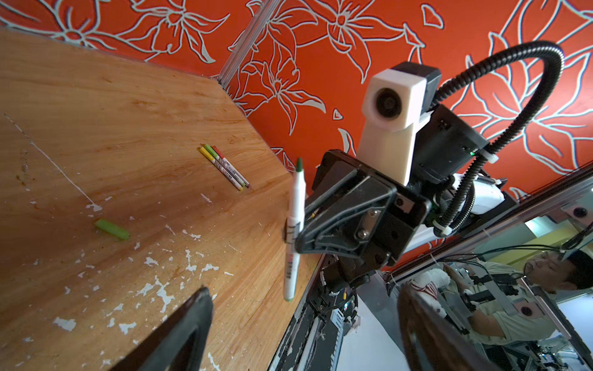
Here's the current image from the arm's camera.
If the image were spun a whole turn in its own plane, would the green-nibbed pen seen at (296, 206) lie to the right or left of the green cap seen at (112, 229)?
Right.
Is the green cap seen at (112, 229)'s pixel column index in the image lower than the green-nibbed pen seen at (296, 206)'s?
Yes.
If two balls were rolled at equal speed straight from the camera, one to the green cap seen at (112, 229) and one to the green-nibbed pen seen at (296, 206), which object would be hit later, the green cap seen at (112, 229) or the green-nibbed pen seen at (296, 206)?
The green cap.
